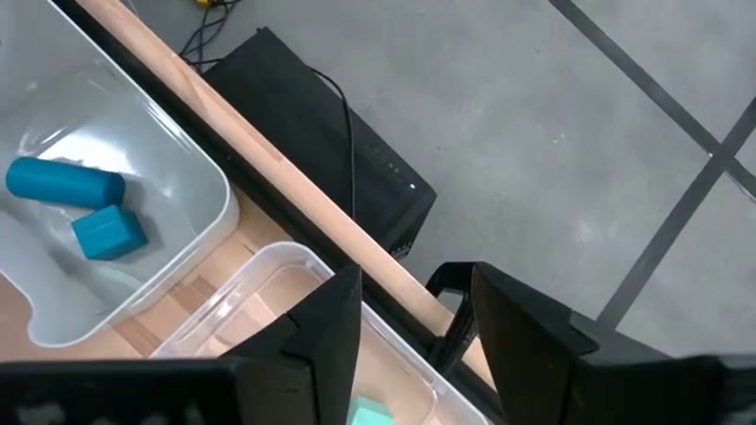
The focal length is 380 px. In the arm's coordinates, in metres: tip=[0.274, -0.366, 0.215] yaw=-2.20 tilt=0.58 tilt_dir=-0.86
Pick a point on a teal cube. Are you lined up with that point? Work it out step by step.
Teal cube: pixel (109, 230)
Where the gripper would land: (358, 288)
Gap right in the image ≈ -0.182 m
Gap up in the image ≈ 0.038 m
Image right, in the arm's axes = (cos(yaw), sin(yaw)) = (cos(-2.20), sin(-2.20)) = (-0.589, -0.808)
Image up, in the arm's axes = (-sin(yaw), cos(yaw)) = (0.808, -0.589)
Move = gap right · image right + gap up · image up = -0.182 · (-0.589, -0.808) + 0.038 · (0.808, -0.589) = (0.138, 0.125) m
New position = tip + move = (0.274, -0.366) + (0.138, 0.125) = (0.412, -0.241) m
Length of the move = √(0.138² + 0.125²) = 0.186 m
Lined up (within 0.02 m)? 0.186 ≥ 0.02, so no
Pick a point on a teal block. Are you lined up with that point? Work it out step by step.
Teal block: pixel (366, 405)
Where the gripper would land: (358, 288)
Gap right in the image ≈ 0.006 m
Gap up in the image ≈ -0.088 m
Image right, in the arm's axes = (cos(yaw), sin(yaw)) = (cos(-2.20), sin(-2.20)) = (-0.589, -0.808)
Image up, in the arm's axes = (-sin(yaw), cos(yaw)) = (0.808, -0.589)
Move = gap right · image right + gap up · image up = 0.006 · (-0.589, -0.808) + (-0.088) · (0.808, -0.589) = (-0.075, 0.047) m
New position = tip + move = (0.274, -0.366) + (-0.075, 0.047) = (0.199, -0.319) m
Length of the move = √((-0.075)² + 0.047²) = 0.089 m
Lined up (within 0.02 m)? 0.089 ≥ 0.02, so no
